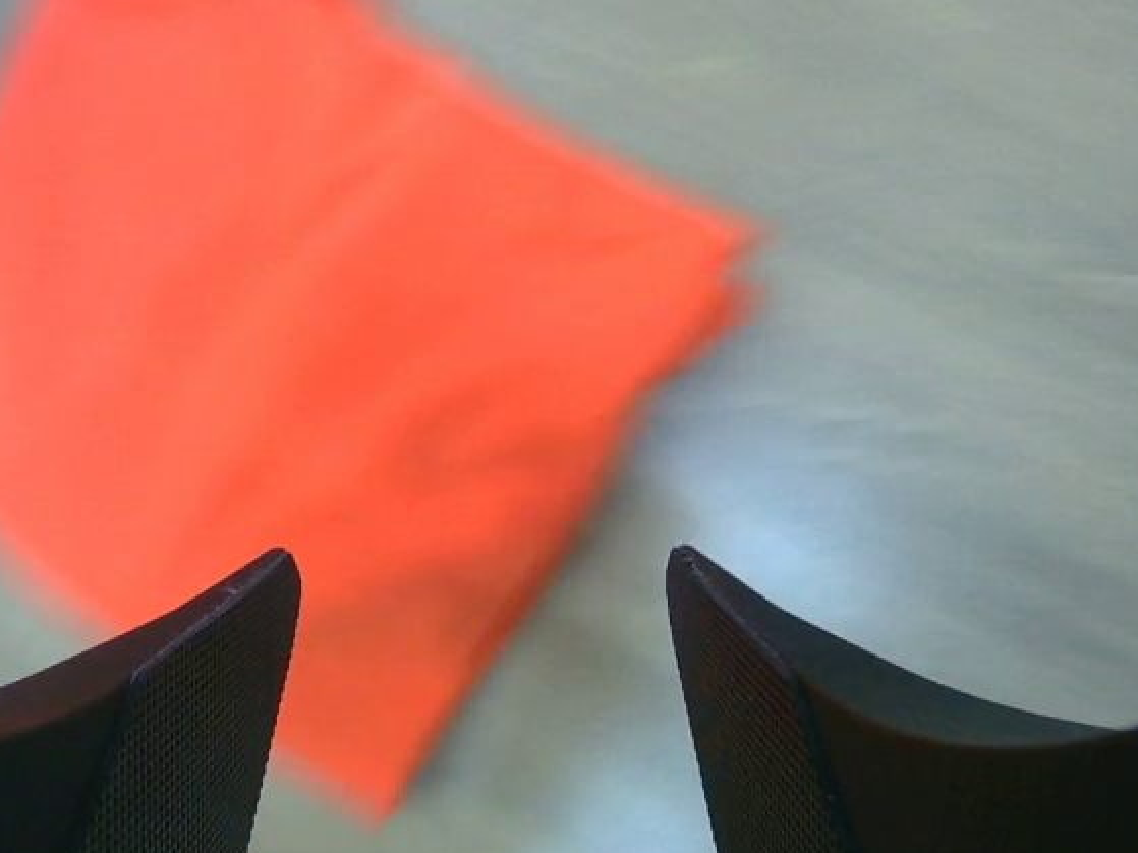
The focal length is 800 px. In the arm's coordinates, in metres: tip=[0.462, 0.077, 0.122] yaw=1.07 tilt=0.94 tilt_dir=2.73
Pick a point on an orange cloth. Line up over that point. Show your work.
Orange cloth: pixel (249, 283)
Where the gripper would land: (533, 542)
Error right in the picture ≈ -0.097 m
Error up in the picture ≈ 0.088 m
Picture right, in the arm's axes = (cos(yaw), sin(yaw)) = (cos(1.07), sin(1.07)) = (0.480, 0.877)
Picture up, in the arm's axes = (-sin(yaw), cos(yaw)) = (-0.877, 0.480)
Move = error right · picture right + error up · picture up = -0.097 · (0.480, 0.877) + 0.088 · (-0.877, 0.480) = (-0.124, -0.043) m
Target = tip + move = (0.462, 0.077) + (-0.124, -0.043) = (0.338, 0.034) m
Length of the move = √((-0.124)² + (-0.043)²) = 0.131 m
Lined up before moving (within 0.02 m)? 0.131 ≥ 0.02, so no
